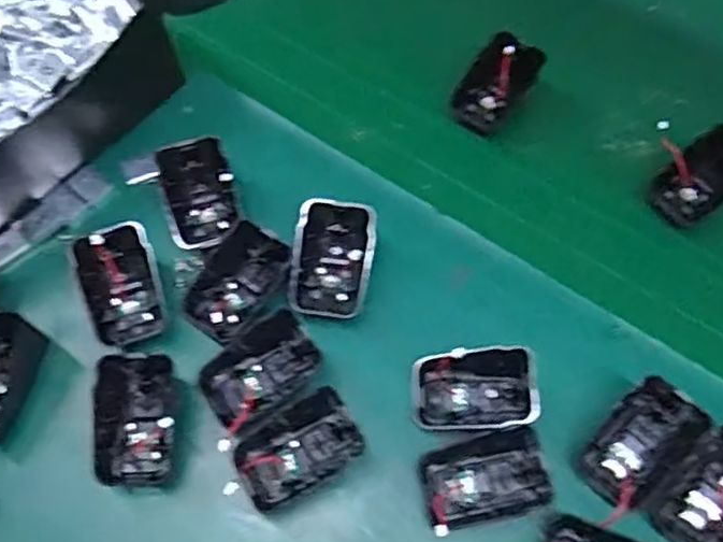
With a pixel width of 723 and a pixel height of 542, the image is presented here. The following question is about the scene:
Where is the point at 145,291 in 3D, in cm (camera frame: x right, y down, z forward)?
(-13.4, 1.3, 43.6)

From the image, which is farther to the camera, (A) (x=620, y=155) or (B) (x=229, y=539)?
(A) (x=620, y=155)

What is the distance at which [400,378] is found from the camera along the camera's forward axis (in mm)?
419

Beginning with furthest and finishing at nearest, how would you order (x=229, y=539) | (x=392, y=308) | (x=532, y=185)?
(x=532, y=185), (x=392, y=308), (x=229, y=539)

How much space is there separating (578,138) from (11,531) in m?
0.44

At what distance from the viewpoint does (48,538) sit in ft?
1.25

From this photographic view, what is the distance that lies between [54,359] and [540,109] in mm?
369

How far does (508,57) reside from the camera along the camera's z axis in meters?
0.49

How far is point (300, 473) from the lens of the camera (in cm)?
38.8

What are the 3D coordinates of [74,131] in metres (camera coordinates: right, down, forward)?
(-0.184, -0.089, 0.450)

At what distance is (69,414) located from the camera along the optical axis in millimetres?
411

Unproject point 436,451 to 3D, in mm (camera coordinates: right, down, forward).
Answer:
(43, 102, 391)

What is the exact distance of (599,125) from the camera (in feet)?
1.66

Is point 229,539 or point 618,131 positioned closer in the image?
point 229,539

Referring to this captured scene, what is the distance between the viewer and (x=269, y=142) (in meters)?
0.49

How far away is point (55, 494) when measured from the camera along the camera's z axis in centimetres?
38.9

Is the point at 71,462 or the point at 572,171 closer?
the point at 71,462

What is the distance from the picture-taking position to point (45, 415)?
413 millimetres

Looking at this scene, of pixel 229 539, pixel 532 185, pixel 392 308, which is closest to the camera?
pixel 229 539

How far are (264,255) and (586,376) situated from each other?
0.21 m

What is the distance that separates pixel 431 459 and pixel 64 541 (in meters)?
0.20

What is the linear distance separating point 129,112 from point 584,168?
12.62 inches

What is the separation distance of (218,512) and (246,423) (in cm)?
5.0
